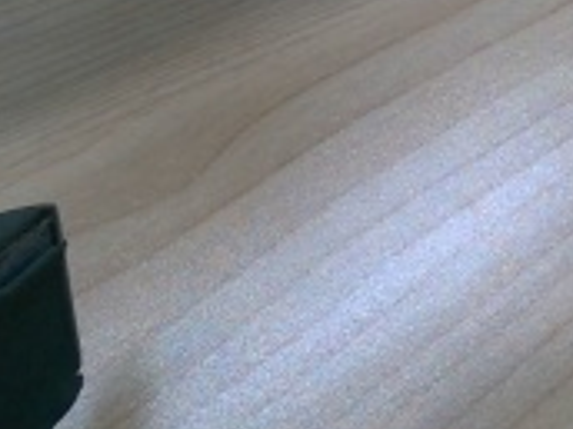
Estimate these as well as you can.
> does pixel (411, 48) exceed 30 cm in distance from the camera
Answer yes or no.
no
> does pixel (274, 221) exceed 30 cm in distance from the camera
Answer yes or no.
no
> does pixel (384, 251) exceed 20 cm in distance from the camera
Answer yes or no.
no
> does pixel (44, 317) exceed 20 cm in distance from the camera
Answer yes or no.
no
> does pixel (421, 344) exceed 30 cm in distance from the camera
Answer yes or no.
no
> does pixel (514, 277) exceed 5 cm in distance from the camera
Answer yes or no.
yes
